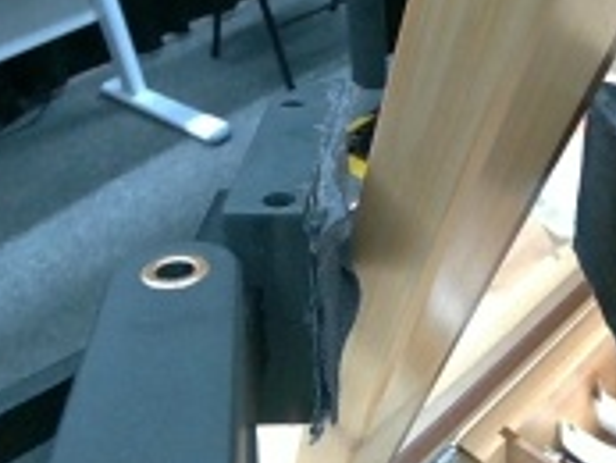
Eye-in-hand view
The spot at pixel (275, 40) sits 6 ft from the camera.
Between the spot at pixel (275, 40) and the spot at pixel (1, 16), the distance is 2 ft.
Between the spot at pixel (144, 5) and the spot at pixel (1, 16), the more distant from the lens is the spot at pixel (144, 5).
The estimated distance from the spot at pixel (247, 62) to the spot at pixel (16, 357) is 4 ft.
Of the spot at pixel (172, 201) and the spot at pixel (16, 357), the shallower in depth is the spot at pixel (16, 357).
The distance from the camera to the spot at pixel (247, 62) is 7 ft.
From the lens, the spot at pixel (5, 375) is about 5 ft away.
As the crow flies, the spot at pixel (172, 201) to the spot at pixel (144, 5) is 3 ft.
